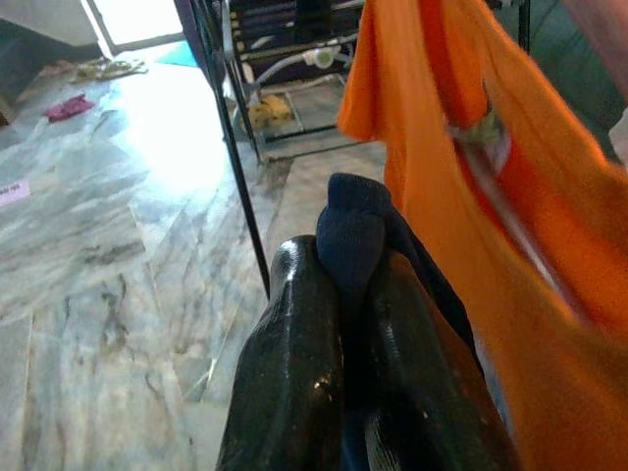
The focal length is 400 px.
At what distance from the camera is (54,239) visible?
3.951ft

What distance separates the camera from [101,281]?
1056mm

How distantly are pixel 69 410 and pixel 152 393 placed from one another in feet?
0.573

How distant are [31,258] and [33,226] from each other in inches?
6.52

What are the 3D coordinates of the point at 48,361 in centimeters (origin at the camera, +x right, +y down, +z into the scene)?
(-61.4, 29.5, 89.7)

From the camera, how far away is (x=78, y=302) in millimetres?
1012

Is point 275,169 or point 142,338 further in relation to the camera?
point 275,169

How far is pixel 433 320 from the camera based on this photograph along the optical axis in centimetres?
6.3

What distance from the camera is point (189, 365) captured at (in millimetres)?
851

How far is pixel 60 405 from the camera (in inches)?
32.23

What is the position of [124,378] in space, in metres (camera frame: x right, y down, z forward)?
(-0.416, 0.314, 0.846)

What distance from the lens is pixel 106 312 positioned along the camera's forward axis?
978 mm

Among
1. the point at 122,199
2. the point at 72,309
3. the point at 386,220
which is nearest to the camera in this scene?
the point at 386,220

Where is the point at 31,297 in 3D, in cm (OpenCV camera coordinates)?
(-75.8, 17.3, 104.2)

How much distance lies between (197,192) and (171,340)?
548mm

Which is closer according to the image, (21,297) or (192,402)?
(192,402)

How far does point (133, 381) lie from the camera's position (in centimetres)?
83.8

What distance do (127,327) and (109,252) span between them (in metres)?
0.296

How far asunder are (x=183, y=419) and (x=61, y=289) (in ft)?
1.803

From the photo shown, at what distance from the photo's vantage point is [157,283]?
1.030m

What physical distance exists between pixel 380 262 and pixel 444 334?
1.8cm

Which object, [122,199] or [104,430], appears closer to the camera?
[104,430]

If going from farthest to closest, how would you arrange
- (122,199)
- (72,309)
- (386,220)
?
(122,199)
(72,309)
(386,220)
